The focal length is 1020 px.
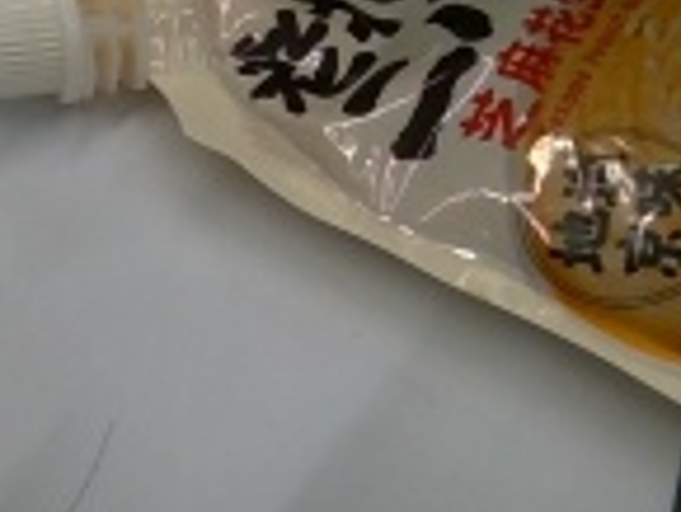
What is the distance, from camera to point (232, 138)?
15.1 centimetres

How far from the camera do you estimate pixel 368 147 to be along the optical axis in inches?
5.93

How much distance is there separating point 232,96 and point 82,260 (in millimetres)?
34

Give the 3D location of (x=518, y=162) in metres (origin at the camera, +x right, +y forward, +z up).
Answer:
(0.023, 0.148, 0.012)

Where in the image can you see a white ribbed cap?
(21, 30)

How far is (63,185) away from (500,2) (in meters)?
0.070

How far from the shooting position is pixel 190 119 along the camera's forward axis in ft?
0.498

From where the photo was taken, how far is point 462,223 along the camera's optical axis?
0.145m

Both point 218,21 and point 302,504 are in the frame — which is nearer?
point 302,504

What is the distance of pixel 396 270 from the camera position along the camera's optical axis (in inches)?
5.93

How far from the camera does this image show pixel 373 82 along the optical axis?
156 mm

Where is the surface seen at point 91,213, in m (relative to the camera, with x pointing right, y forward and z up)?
(-0.037, 0.148, 0.006)

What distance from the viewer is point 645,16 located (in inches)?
6.30

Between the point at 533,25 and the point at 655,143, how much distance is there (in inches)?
1.00

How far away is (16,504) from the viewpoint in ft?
0.399

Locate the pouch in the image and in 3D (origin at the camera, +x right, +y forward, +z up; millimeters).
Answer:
(641, 129), at (39, 150, 17)

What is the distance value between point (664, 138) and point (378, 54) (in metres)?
0.041

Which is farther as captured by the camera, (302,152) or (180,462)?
(302,152)

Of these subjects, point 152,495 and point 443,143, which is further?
point 443,143
